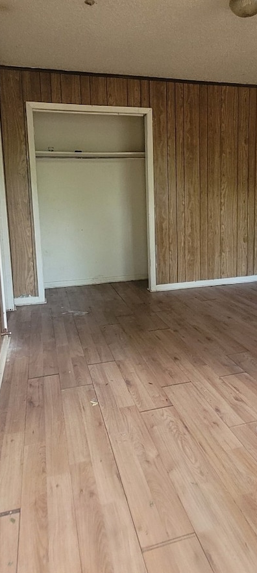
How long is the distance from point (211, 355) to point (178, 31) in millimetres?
2494

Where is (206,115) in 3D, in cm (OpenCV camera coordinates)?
(92, -203, 397)

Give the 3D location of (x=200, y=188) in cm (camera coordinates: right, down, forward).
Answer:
(87, -119, 417)

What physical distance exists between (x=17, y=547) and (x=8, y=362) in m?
1.50

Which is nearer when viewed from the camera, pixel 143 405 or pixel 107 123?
pixel 143 405

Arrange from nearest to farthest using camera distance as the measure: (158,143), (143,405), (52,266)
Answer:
(143,405) < (158,143) < (52,266)

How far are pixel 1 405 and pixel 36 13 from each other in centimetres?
257

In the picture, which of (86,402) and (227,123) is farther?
(227,123)

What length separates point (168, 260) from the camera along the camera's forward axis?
4.31 m

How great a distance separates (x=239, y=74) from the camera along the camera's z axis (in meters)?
3.61

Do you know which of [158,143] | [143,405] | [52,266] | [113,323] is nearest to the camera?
[143,405]

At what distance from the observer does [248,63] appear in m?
3.27

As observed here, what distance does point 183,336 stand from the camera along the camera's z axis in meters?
2.97

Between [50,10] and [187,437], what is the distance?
279 centimetres

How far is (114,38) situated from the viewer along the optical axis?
276cm

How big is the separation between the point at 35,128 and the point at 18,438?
357cm

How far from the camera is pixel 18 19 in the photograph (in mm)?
2440

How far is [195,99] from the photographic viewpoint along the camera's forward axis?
3905mm

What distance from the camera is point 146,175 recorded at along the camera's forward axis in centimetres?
402

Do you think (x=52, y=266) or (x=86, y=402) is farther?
(x=52, y=266)

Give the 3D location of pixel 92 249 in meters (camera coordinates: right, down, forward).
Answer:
(-0.46, -0.51, 4.70)

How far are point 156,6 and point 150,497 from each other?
2.79 meters

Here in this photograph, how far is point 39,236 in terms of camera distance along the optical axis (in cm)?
394
